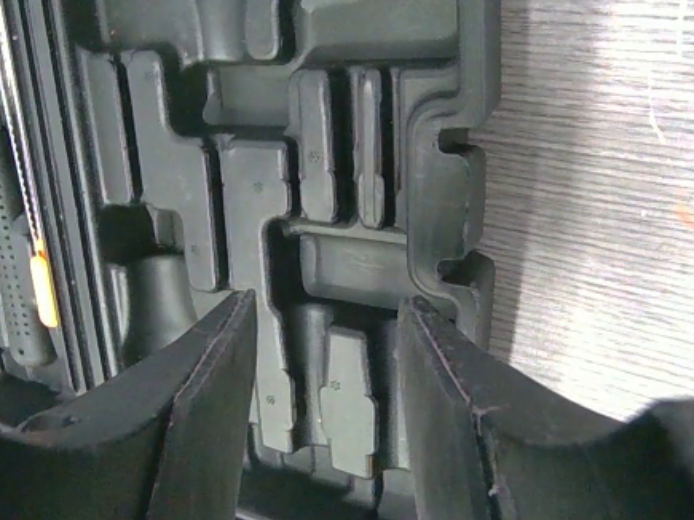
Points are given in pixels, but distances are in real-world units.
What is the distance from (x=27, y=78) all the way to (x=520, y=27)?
0.161 m

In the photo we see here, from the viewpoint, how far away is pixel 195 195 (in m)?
0.199

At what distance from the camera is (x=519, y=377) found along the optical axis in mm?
93

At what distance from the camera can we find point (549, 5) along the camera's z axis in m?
0.159

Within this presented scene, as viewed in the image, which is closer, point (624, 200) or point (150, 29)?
point (624, 200)

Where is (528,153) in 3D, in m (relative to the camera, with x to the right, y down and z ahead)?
(0.050, -0.030, 0.174)

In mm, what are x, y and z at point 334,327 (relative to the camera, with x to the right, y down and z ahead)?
(-4, 21, 193)

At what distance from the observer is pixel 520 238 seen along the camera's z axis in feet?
0.599

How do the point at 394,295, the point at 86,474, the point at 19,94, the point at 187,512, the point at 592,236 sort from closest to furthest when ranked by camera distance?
the point at 86,474 < the point at 187,512 < the point at 592,236 < the point at 394,295 < the point at 19,94

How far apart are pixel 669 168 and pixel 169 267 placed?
0.166 metres

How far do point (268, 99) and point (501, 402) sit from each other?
5.53 inches

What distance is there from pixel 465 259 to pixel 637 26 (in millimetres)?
72

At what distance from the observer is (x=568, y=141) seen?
0.168m

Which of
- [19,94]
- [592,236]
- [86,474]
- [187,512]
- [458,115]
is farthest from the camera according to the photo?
[19,94]

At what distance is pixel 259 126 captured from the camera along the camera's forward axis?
0.197m

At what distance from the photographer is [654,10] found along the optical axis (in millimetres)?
149

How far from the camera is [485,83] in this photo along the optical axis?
0.470ft

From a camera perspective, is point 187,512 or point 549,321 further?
point 549,321

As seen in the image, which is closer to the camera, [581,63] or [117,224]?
[581,63]

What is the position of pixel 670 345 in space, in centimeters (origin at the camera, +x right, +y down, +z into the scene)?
(8.8, 2.3, 17.3)

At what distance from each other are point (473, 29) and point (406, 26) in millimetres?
33

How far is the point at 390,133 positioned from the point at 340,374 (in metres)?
0.076

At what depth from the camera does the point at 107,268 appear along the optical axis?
0.744ft
